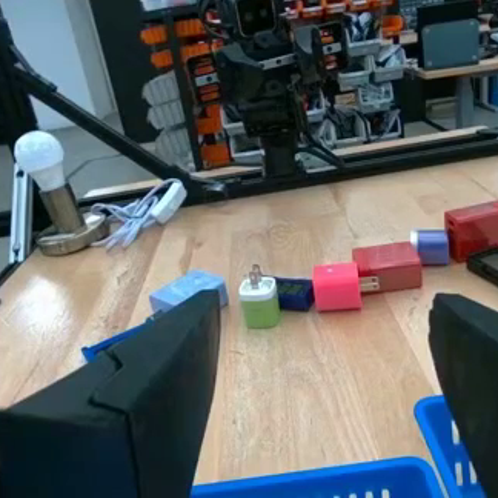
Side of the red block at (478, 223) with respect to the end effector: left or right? It's right for the red block at (478, 223).
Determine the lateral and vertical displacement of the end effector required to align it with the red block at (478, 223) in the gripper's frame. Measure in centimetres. Shift 17.6 centimetres right and 10.3 centimetres down.
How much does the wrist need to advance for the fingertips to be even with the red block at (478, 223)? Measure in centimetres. Estimated 32.9 centimetres.
